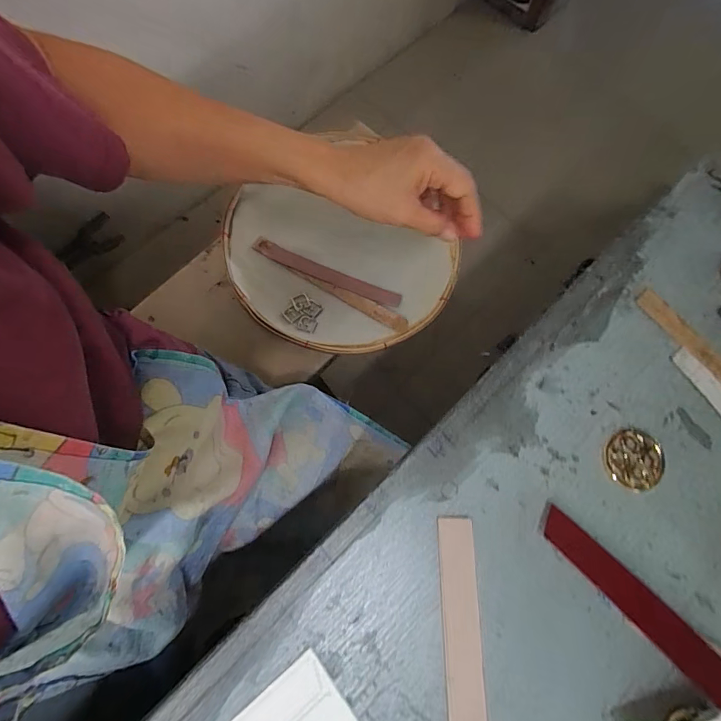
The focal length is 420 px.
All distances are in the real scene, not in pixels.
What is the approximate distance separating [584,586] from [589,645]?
0.037m

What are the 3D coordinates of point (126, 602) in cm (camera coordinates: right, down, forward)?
(-17.8, 18.4, 32.0)

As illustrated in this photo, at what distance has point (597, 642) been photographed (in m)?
0.294

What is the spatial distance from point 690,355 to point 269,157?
37.4cm

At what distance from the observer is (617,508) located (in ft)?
1.045

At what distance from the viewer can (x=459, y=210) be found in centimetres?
36.7

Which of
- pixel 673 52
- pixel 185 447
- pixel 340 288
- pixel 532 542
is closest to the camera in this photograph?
pixel 532 542

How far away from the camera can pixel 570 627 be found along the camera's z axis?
298 millimetres

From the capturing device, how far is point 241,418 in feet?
1.460

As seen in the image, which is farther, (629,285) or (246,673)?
(629,285)

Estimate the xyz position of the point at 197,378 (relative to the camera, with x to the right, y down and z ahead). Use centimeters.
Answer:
(-14.2, 1.5, 36.7)

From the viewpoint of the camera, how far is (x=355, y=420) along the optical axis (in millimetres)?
517

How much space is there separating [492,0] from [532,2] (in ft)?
0.554

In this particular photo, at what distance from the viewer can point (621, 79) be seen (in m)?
1.496

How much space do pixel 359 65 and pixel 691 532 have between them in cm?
154.9

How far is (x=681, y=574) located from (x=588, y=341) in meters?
0.183

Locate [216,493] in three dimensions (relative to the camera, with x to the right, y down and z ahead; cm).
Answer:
(-12.2, 11.2, 35.6)

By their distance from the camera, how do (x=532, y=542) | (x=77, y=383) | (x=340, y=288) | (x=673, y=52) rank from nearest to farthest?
(x=77, y=383)
(x=532, y=542)
(x=340, y=288)
(x=673, y=52)

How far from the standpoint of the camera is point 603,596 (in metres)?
0.301

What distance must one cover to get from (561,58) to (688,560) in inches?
70.23

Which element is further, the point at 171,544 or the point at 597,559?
the point at 171,544

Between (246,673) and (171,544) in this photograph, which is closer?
(246,673)

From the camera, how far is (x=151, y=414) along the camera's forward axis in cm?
33.1
